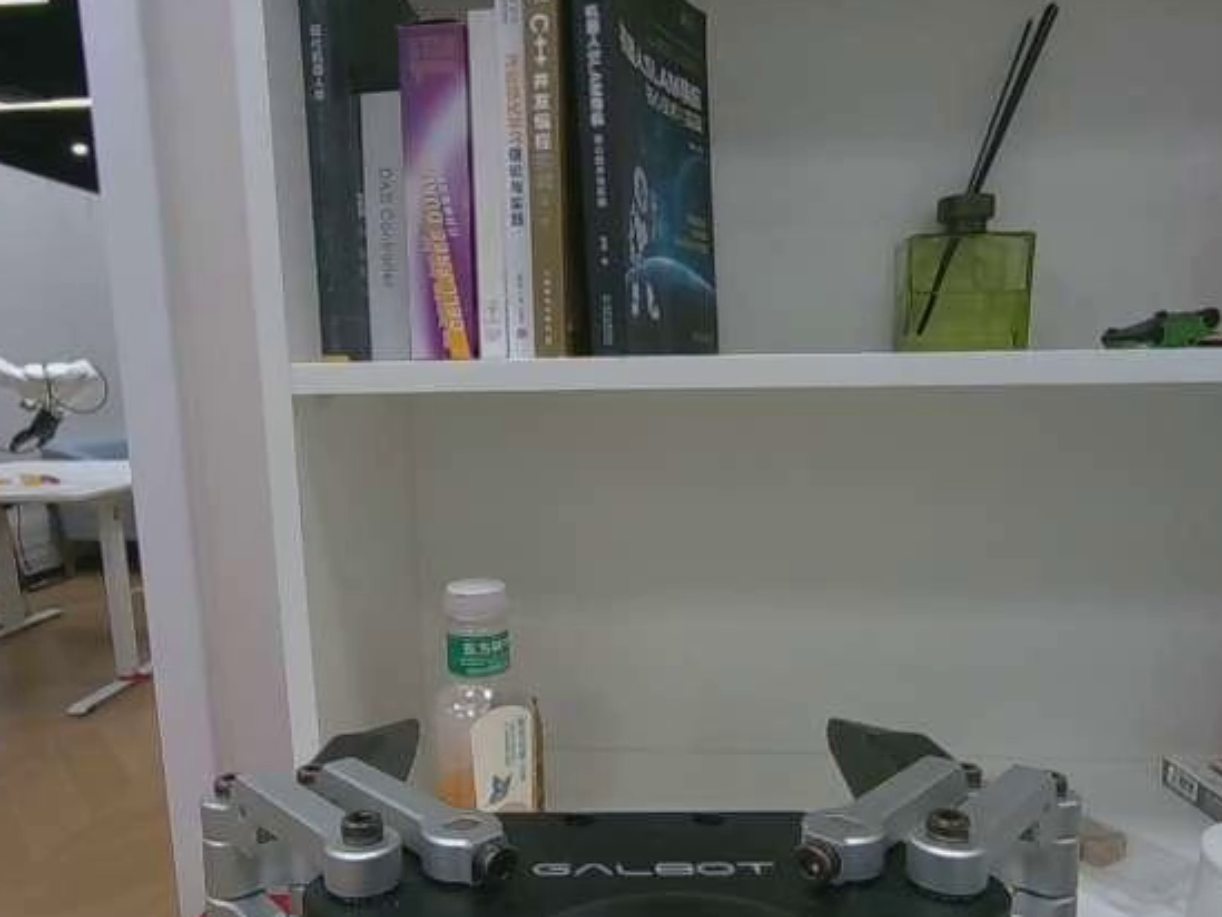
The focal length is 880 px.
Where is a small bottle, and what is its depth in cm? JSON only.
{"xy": [973, 310], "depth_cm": 65.4}
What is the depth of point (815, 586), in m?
0.75
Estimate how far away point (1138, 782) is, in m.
0.70
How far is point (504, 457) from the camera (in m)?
0.75
